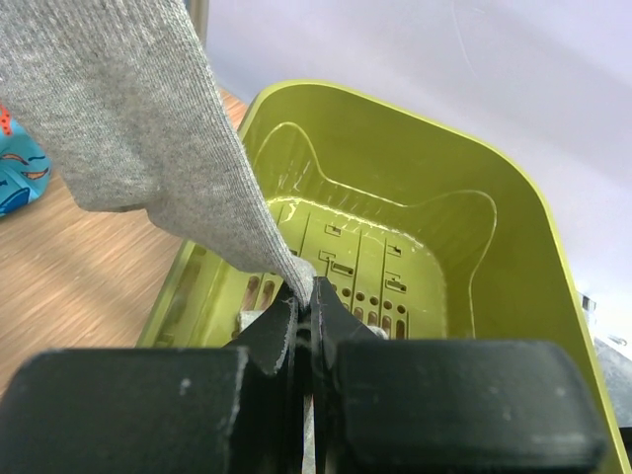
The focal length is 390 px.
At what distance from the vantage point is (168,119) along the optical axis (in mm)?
118

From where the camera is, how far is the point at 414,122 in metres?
0.363

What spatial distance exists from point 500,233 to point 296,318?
1.105 feet

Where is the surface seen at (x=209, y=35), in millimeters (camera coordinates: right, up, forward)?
(-163, 310, 585)

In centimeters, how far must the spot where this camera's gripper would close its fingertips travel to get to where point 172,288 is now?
8.2

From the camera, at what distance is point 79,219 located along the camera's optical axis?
383mm

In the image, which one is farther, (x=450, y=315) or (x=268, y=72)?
(x=268, y=72)

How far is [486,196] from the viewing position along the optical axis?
1.281 feet

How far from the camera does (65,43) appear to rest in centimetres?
10.8

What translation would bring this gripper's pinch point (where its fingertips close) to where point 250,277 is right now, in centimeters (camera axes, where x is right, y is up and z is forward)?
(-6.2, -2.0, 23.4)

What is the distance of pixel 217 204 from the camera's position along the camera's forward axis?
0.129 m

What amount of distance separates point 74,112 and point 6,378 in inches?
10.83

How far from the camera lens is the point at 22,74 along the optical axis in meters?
0.111

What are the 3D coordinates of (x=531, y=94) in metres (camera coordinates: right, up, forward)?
(0.238, 0.161, 0.426)

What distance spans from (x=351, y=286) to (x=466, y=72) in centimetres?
28.2

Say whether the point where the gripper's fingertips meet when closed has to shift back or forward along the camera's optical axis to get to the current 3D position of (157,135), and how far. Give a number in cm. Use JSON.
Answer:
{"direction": "back", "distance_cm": 2.5}

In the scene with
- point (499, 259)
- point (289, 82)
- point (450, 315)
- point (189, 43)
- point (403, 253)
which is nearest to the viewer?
point (189, 43)

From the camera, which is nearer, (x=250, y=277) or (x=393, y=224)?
(x=250, y=277)

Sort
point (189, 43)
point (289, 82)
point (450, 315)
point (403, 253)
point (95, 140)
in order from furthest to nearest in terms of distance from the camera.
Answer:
1. point (403, 253)
2. point (450, 315)
3. point (289, 82)
4. point (95, 140)
5. point (189, 43)

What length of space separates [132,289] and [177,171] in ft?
0.886

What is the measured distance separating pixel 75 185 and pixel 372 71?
1.444 ft

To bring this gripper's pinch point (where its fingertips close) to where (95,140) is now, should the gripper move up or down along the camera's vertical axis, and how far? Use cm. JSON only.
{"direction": "up", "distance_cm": 5.1}

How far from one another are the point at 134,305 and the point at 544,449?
0.373 meters

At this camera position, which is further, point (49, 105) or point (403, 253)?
point (403, 253)

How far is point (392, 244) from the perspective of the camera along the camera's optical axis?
45.7cm

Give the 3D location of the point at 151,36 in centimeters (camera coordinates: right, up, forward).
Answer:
(-4.5, 5.5, 10.4)

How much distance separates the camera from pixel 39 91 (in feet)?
0.378
